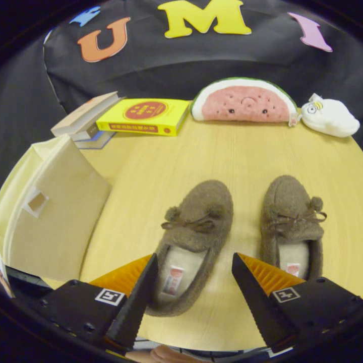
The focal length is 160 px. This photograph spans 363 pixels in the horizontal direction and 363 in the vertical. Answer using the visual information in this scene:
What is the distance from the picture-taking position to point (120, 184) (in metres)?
0.33

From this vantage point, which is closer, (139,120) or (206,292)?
(206,292)

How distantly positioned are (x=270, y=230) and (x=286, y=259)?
0.163 ft

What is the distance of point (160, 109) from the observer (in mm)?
441

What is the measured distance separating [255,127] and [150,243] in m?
0.41

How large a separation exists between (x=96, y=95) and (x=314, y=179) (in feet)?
3.37

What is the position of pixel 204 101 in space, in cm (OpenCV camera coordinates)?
(5.5, -24.5, 38.2)

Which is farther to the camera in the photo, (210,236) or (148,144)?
(148,144)

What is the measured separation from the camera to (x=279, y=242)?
0.16 meters

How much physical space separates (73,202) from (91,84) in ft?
2.72

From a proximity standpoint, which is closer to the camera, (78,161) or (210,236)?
(210,236)

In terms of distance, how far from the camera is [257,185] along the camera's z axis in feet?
0.91

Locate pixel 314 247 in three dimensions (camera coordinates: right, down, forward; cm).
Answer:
(16.8, 9.9, 13.8)

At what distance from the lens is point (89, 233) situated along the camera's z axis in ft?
0.83

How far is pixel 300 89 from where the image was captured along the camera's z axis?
45.4 cm

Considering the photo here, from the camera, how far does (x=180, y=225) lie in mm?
171

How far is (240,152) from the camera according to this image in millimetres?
343
